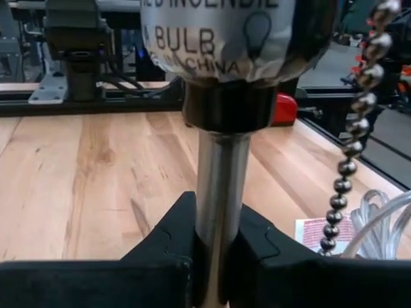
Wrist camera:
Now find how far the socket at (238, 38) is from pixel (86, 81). Approximately 44.8 cm.
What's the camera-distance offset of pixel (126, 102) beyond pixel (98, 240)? 23.6 cm behind.
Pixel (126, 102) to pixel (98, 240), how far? About 28.9 cm.
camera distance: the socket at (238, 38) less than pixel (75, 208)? yes
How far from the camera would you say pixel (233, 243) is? 7.5 cm.
